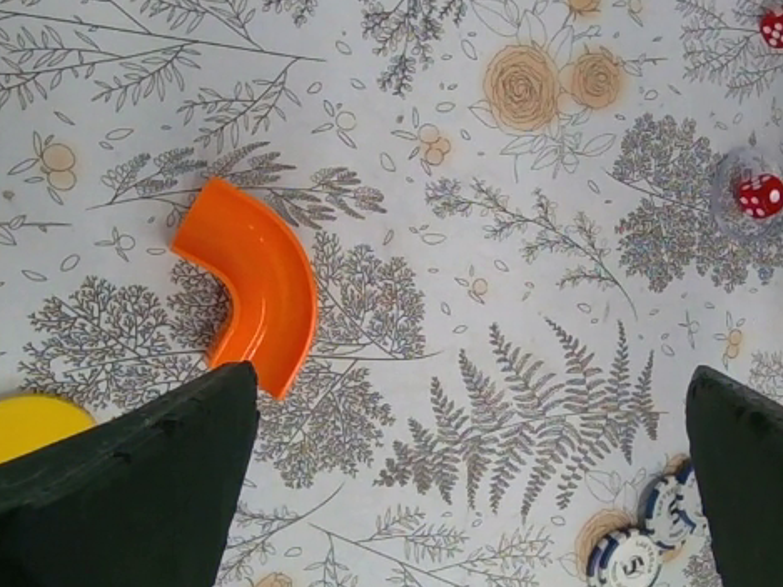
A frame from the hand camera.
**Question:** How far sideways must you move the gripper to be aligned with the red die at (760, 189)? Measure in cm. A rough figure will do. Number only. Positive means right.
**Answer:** +15

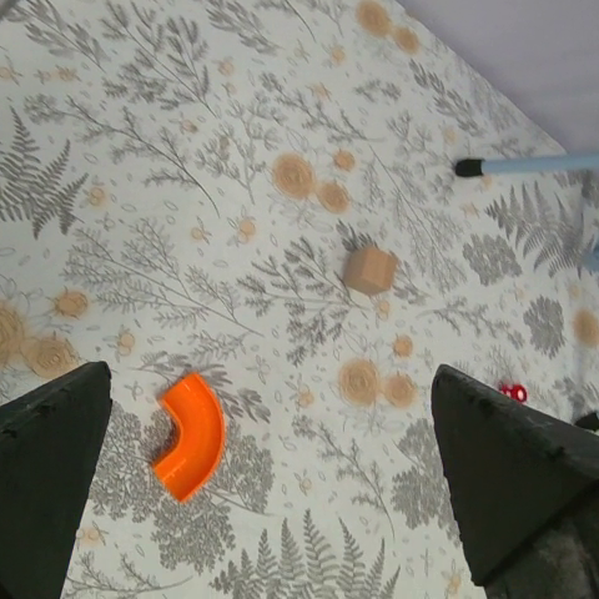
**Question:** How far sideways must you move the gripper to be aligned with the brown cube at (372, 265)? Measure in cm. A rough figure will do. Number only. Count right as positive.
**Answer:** +8

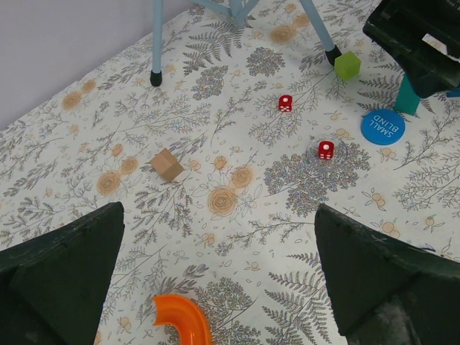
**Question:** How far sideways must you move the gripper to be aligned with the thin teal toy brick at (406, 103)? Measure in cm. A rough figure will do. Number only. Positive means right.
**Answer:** +23

